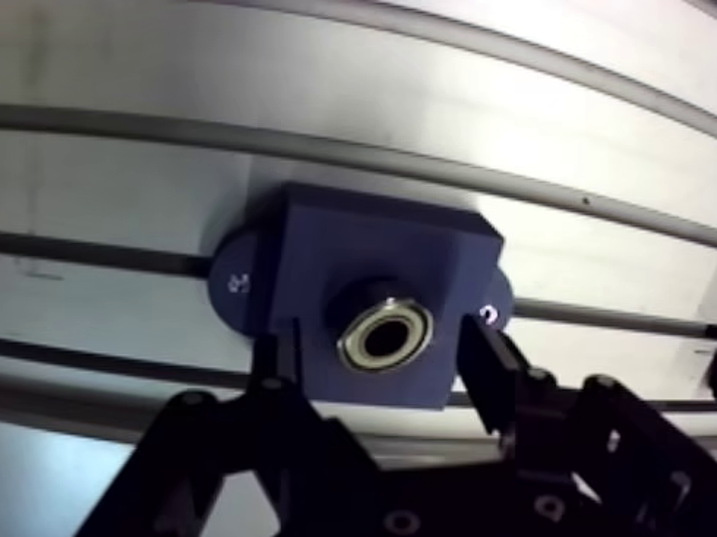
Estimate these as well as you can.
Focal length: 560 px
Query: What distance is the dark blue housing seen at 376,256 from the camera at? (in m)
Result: roughly 0.181 m
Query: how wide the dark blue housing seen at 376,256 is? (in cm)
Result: roughly 7.6 cm
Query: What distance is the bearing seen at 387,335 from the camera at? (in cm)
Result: roughly 18.7 cm
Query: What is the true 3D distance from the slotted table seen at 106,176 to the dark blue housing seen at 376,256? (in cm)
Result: roughly 9.8 cm
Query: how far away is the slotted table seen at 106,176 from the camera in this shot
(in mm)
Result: roughly 189 mm
